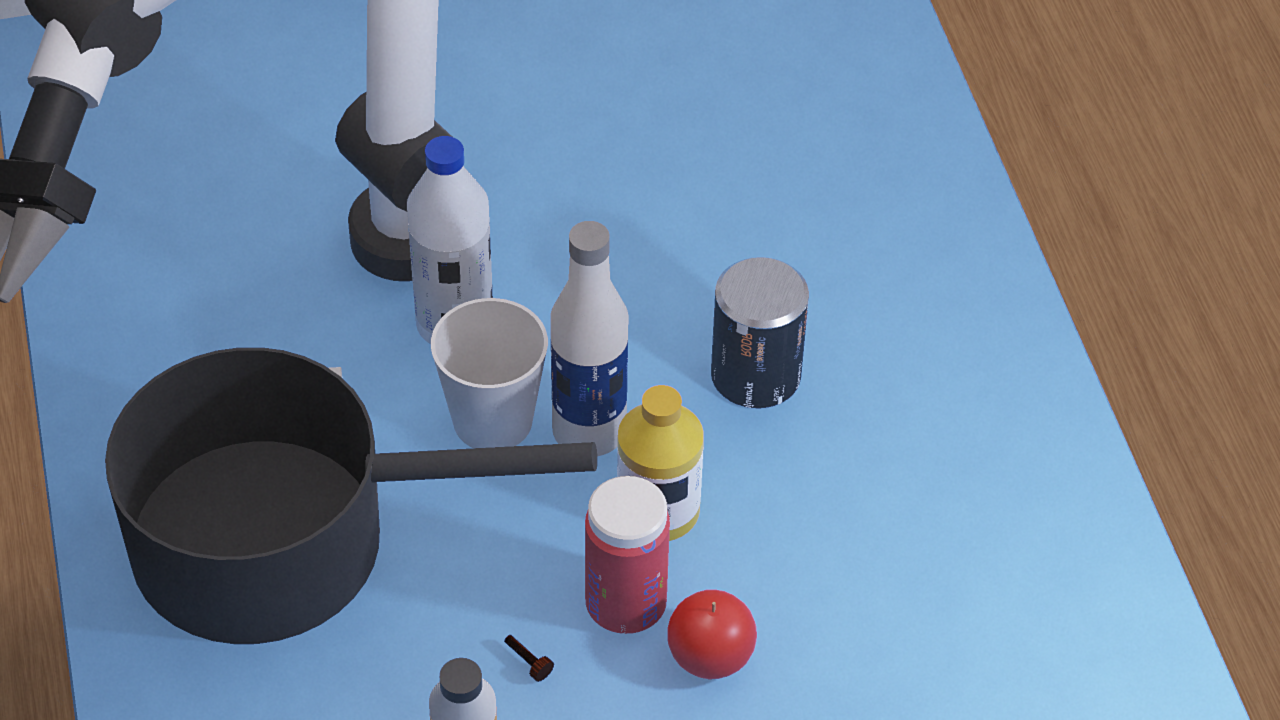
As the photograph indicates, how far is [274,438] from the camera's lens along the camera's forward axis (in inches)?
85.45

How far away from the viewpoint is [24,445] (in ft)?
10.90

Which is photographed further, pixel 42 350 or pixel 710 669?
pixel 42 350

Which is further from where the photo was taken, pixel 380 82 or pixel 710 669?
pixel 380 82

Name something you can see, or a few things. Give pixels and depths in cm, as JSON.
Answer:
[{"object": "can", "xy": [759, 332], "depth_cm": 212.7}, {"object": "bottle", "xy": [447, 236], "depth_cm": 213.3}]

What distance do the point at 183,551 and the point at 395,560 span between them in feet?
0.65

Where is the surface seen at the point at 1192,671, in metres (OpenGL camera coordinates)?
(0.417, -0.235, -2.053)

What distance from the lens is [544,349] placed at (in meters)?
2.12

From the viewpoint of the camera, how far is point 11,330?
3.44 metres

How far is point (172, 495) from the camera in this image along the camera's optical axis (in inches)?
84.19

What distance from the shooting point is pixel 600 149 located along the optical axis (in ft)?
7.84

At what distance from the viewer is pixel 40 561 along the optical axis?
3214mm

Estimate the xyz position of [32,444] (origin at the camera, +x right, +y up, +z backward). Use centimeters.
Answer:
(-74.2, -10.3, -332.4)

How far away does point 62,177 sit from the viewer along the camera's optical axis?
2.00 m

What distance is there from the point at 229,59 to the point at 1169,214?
1564mm

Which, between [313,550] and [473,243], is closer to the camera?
[313,550]

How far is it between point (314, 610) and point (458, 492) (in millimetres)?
166

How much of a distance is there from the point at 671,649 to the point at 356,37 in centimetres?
73.6
